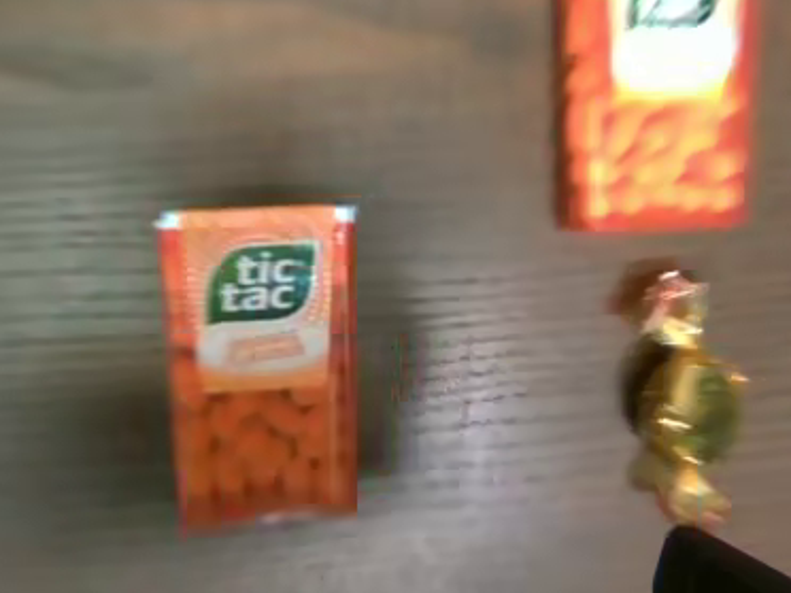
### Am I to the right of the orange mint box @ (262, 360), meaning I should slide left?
yes

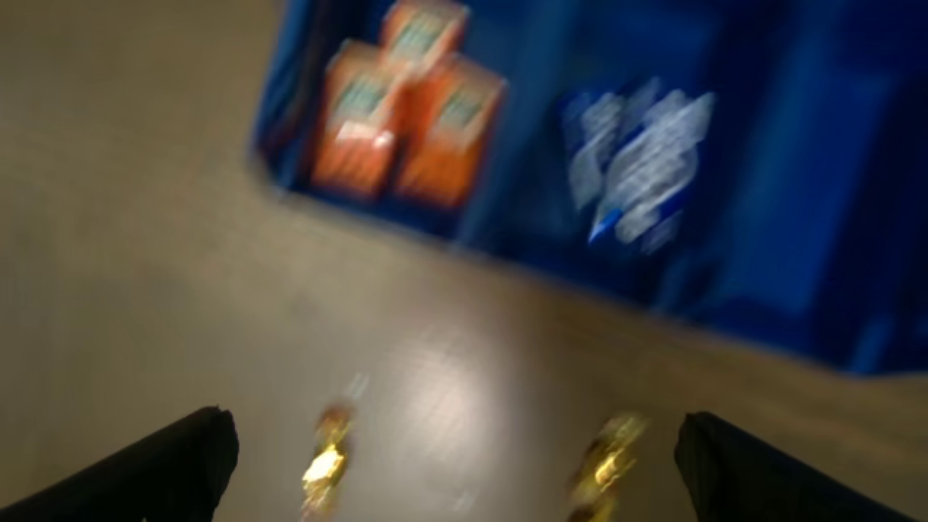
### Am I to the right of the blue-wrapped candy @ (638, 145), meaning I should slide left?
no

